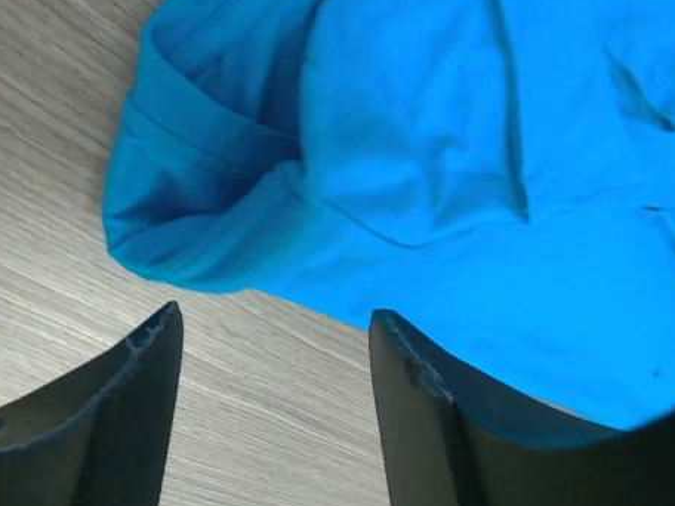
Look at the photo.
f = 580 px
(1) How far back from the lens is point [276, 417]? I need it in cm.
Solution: 24.8 centimeters
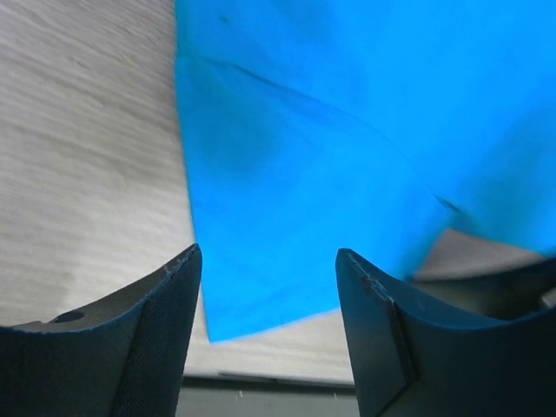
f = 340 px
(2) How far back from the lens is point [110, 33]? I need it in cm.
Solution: 13.8 centimeters
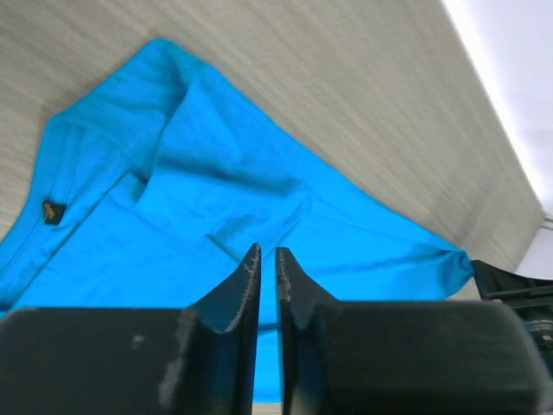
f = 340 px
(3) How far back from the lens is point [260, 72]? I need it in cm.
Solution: 30.9 centimeters
